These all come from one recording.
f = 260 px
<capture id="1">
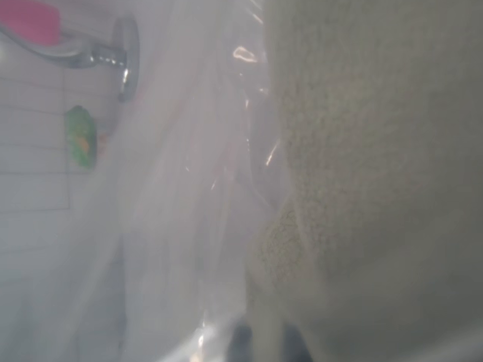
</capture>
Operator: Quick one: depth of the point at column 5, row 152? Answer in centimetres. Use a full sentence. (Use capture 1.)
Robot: From where the picture was taken, the point at column 5, row 152 is about 61.9 centimeters away.
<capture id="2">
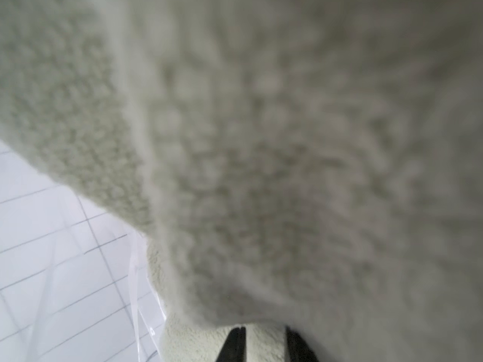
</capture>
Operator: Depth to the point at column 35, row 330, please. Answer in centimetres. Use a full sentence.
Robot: From where the picture was taken, the point at column 35, row 330 is about 54.8 centimeters away.
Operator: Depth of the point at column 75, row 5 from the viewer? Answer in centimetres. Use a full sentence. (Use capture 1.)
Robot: From the lens, the point at column 75, row 5 is about 60.1 centimeters away.
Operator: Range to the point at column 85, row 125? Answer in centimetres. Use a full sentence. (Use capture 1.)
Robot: In camera coordinates, the point at column 85, row 125 has a depth of 56.8 centimeters.
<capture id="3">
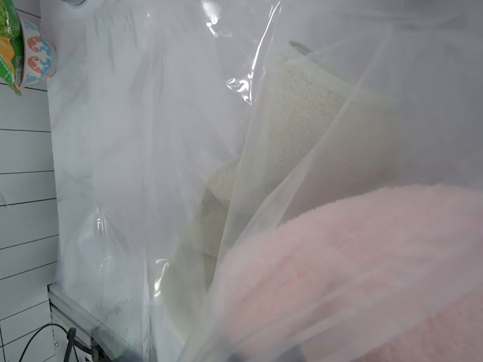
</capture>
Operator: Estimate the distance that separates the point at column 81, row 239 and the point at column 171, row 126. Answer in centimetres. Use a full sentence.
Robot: Between the point at column 81, row 239 and the point at column 171, row 126, the distance is 32.9 centimeters.
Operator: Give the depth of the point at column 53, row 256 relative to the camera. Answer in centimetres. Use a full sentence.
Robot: Looking through the camera, the point at column 53, row 256 is about 64.7 centimeters away.
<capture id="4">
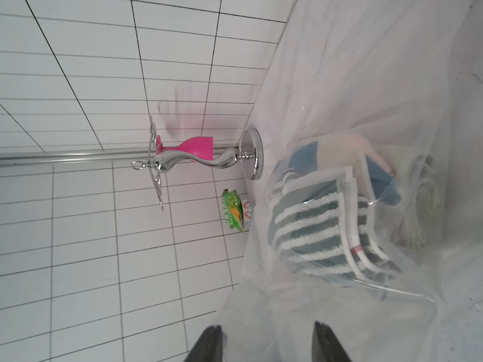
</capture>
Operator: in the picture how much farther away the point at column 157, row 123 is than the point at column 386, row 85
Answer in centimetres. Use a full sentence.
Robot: The difference in camera distance, the point at column 157, row 123 minus the point at column 386, row 85, is 52.4 centimeters.
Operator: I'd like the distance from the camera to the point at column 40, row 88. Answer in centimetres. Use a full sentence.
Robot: The point at column 40, row 88 lies at roughly 64.7 centimeters from the camera.
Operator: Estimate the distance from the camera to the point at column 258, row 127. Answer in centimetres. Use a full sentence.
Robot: The range from the camera to the point at column 258, row 127 is 76.4 centimeters.
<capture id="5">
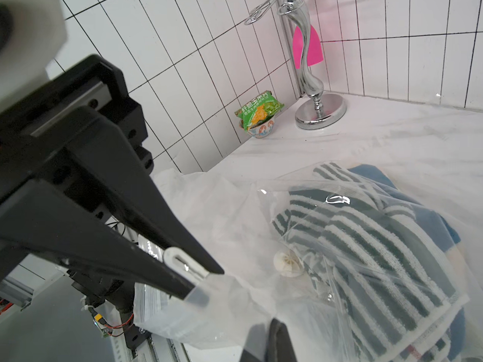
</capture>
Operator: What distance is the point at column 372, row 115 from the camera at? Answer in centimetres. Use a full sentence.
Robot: Relative to the camera, the point at column 372, row 115 sits at a depth of 66.8 centimeters.
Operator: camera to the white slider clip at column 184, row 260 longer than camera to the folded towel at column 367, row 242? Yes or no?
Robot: No.
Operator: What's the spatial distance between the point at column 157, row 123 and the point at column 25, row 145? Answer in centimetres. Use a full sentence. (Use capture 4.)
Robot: The segment joining the point at column 157, row 123 and the point at column 25, row 145 has a length of 38.7 centimeters.
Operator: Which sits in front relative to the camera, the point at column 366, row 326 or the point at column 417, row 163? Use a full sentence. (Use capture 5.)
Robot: The nearer to the camera, of the point at column 366, row 326 and the point at column 417, row 163, is the point at column 366, row 326.
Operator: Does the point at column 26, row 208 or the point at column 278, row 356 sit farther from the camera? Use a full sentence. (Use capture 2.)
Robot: Looking at the point at column 26, row 208 and the point at column 278, row 356, the one further back is the point at column 26, row 208.
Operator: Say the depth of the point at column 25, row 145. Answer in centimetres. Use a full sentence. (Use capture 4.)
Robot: The camera's distance to the point at column 25, row 145 comes out to 83.6 centimeters.
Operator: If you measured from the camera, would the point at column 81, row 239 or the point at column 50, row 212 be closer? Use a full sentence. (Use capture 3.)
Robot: Of the point at column 81, row 239 and the point at column 50, row 212, nearest the camera position is the point at column 81, row 239.
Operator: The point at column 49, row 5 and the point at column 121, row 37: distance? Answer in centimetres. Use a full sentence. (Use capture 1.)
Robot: distance from the point at column 49, row 5 to the point at column 121, row 37 is roughly 19.4 centimeters
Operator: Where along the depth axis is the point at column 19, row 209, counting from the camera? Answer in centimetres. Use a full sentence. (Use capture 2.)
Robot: The camera's distance to the point at column 19, row 209 comes out to 55.0 centimeters.
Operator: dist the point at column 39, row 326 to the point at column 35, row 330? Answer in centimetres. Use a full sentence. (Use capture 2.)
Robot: The Euclidean distance from the point at column 39, row 326 to the point at column 35, row 330 measures 0.8 centimeters.
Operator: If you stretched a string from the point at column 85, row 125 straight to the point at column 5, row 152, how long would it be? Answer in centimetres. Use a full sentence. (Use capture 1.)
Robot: The point at column 85, row 125 and the point at column 5, row 152 sit about 20.6 centimeters from each other.
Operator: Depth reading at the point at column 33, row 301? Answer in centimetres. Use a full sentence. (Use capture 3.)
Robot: The point at column 33, row 301 appears at a camera distance of 63.0 centimeters.
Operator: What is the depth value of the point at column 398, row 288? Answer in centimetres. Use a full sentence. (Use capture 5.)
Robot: Looking through the camera, the point at column 398, row 288 is about 23.6 centimeters away.
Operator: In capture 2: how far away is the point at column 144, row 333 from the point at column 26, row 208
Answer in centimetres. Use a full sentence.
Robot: The estimated distance from the point at column 144, row 333 to the point at column 26, row 208 is 35.8 centimeters.
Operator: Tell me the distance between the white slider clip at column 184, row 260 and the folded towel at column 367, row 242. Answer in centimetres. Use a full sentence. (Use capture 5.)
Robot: A string stretched from the white slider clip at column 184, row 260 to the folded towel at column 367, row 242 would measure 23.5 centimeters.
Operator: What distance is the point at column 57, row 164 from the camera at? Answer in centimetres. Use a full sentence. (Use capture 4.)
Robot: The point at column 57, row 164 has a depth from the camera of 90.0 centimeters.
